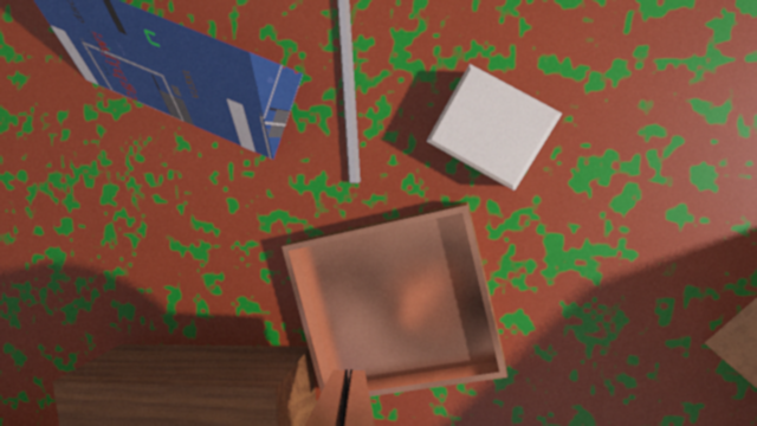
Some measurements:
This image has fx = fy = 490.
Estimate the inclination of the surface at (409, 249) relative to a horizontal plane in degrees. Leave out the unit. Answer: 0
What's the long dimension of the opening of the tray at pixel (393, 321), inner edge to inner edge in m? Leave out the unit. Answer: 0.064
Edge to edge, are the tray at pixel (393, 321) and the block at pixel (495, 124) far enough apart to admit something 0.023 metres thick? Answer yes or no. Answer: No
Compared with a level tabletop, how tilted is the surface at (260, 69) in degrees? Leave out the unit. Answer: 90
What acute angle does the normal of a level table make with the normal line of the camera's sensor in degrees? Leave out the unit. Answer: 14
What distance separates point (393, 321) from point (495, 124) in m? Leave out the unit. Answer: 0.080
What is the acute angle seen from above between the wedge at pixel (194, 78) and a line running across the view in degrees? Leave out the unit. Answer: 22
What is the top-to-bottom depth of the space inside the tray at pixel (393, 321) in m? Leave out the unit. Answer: 0.009
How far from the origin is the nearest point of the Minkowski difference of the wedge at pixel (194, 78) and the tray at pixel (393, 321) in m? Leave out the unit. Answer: 0.032
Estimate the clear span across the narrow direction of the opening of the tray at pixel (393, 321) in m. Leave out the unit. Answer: 0.057
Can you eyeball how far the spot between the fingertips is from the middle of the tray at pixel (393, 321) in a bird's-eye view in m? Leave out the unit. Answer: 0.017
